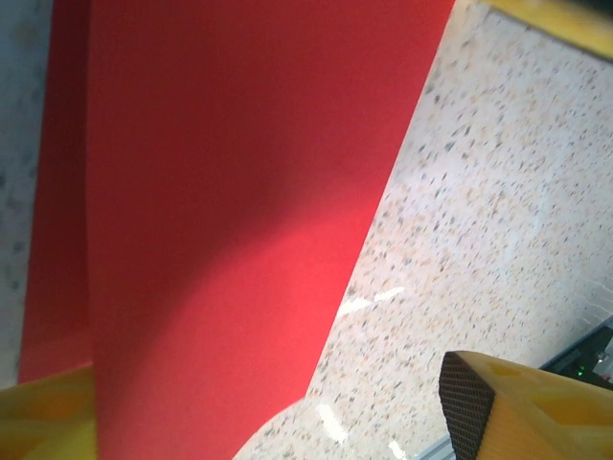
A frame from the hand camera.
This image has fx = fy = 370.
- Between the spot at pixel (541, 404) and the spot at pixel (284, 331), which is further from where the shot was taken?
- the spot at pixel (284, 331)
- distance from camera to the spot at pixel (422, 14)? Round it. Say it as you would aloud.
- four inches
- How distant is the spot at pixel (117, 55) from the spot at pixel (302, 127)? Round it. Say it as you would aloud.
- two inches
